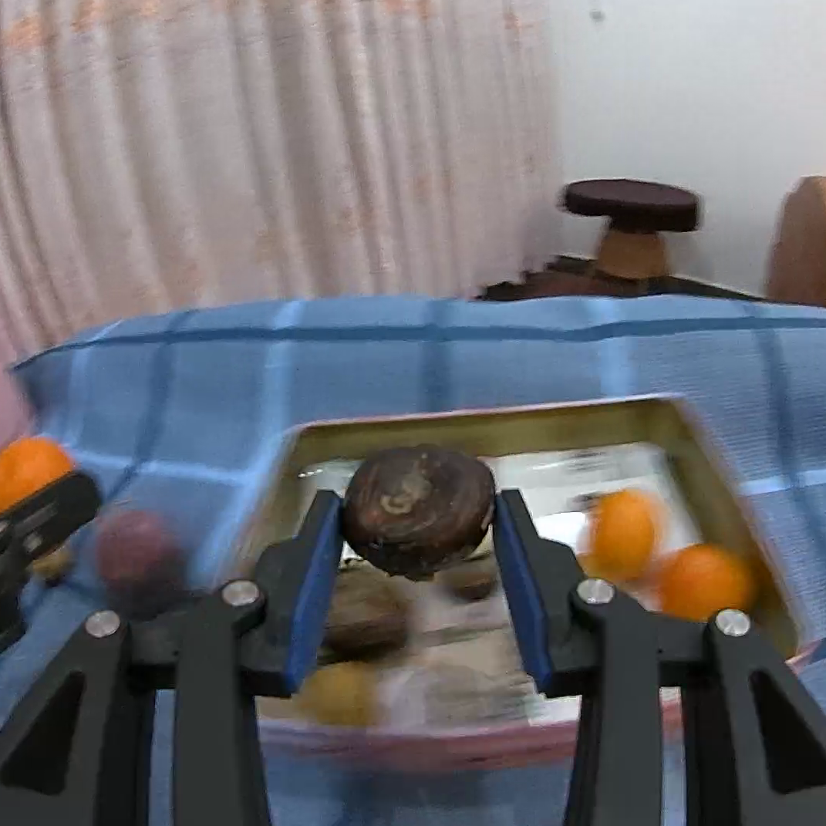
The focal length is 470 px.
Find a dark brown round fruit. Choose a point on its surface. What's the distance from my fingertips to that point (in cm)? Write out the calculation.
Where the fingertips would meet: at (418, 515), depth: about 12.9 cm
Dark brown round fruit: at (419, 518), depth: about 10.7 cm
Ahead = object depth - fingertip depth = 10.7 - 12.9 = -2.2 cm
Right of the fingertips: about 0.0 cm
Down from the fingertips: about -0.5 cm
Total distance = sqrt(ahead^2 + right^2 + down^2) = sqrt((-2.2)^2 + 0.0^2 + (-0.5)^2) = 2.3 cm
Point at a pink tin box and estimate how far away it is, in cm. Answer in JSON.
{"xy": [475, 416], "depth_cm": 22.5}
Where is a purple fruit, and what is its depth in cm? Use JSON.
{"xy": [136, 555], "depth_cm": 17.1}
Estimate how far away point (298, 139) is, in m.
1.169
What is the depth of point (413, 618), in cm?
18.0
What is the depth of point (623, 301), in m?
0.275
